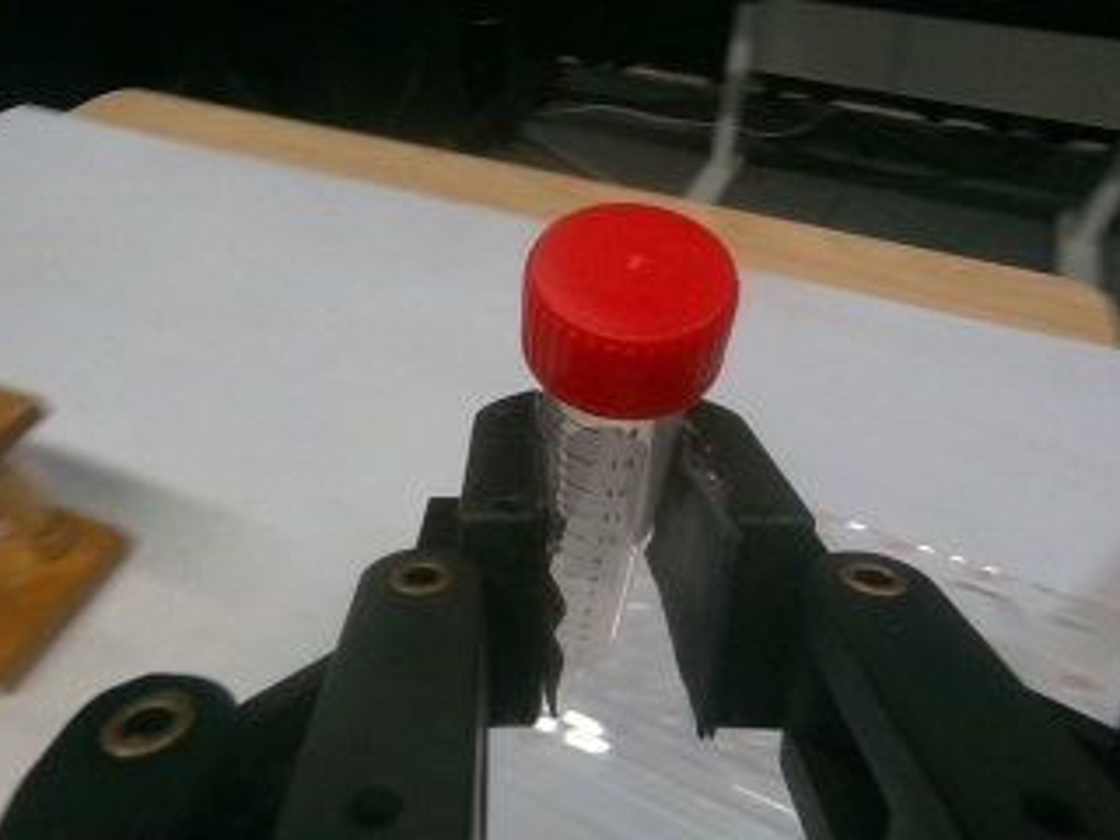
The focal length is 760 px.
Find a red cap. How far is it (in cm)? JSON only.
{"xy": [628, 274], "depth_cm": 6.5}
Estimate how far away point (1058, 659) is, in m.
0.200
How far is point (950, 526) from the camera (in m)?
0.314
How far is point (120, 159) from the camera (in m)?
0.550
